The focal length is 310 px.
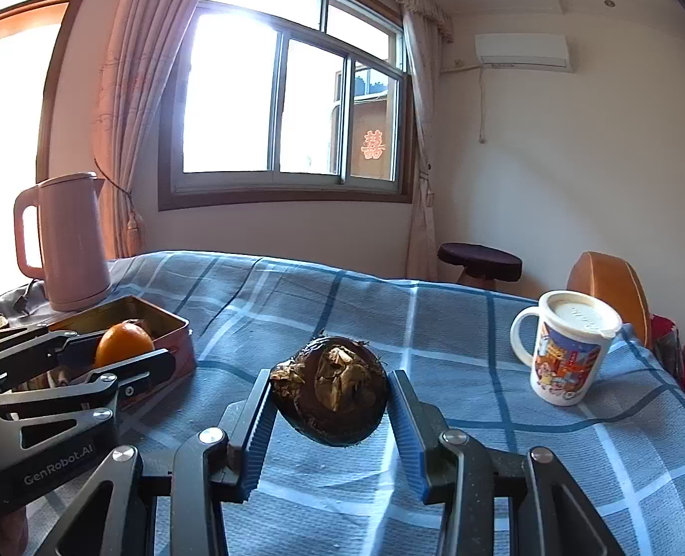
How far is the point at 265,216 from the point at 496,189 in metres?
1.779

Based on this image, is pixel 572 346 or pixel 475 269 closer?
pixel 572 346

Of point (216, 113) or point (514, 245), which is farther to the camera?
point (514, 245)

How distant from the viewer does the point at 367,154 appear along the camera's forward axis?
2064mm

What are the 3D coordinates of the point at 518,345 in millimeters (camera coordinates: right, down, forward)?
(207, 76, 306)

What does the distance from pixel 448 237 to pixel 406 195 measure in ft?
1.734

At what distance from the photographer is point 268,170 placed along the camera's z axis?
1.479m

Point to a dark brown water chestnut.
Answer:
(332,394)

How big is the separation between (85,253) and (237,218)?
1008 mm

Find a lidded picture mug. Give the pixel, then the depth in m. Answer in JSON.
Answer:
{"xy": [568, 349], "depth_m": 0.220}

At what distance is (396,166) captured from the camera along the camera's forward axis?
2.215 m

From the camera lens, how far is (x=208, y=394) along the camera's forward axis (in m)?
0.237

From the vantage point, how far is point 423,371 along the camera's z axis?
0.298 meters

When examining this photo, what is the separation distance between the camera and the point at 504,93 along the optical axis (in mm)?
1867

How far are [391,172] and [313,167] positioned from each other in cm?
75.4

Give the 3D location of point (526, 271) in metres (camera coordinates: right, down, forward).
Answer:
(1.438, -0.072, 2.067)

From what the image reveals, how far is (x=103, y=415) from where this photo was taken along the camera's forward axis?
0.078m

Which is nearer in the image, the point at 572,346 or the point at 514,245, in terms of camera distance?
the point at 572,346

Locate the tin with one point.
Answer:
[168, 327]

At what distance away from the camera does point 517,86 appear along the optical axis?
176.7 cm
